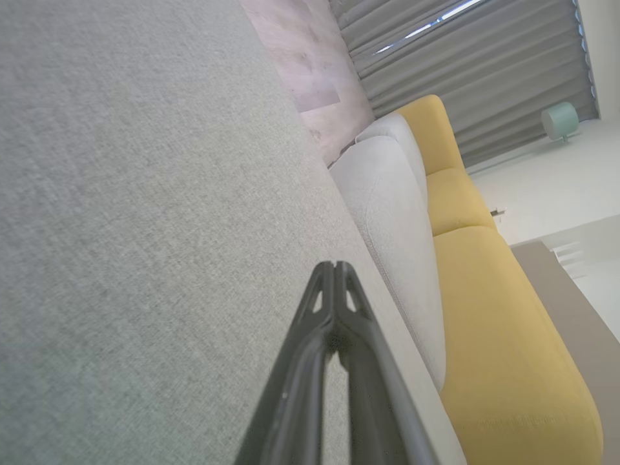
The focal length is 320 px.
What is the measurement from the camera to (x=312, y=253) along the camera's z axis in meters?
0.270

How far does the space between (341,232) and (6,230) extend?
281 mm

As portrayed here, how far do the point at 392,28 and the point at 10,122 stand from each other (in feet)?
12.314

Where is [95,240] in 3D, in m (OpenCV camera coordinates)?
(-0.086, 0.003, 0.131)

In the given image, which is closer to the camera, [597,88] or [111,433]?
[111,433]

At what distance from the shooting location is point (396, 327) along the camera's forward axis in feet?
1.395

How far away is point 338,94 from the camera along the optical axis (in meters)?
2.251

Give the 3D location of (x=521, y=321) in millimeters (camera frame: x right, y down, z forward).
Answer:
(656, 277, 913)

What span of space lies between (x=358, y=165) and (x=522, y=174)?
232.9 cm

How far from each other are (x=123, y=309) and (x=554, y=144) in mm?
3715

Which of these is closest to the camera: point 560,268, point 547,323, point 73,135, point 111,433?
point 111,433

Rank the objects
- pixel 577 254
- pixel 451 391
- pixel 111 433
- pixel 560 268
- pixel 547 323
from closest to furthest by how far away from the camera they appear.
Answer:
pixel 111 433 < pixel 451 391 < pixel 547 323 < pixel 560 268 < pixel 577 254

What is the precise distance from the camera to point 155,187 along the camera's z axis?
0.162m

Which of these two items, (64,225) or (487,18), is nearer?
(64,225)

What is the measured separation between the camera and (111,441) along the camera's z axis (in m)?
0.113

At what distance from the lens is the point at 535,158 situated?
2.767 metres

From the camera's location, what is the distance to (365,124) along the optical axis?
281.1 centimetres

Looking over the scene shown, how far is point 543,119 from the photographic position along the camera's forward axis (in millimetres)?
2748

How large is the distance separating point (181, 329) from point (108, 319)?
3.2cm

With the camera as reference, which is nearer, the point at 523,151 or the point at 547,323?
the point at 547,323

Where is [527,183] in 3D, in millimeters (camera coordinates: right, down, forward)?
(1742, -394, 2395)

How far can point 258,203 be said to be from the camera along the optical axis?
0.750 feet

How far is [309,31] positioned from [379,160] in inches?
60.15
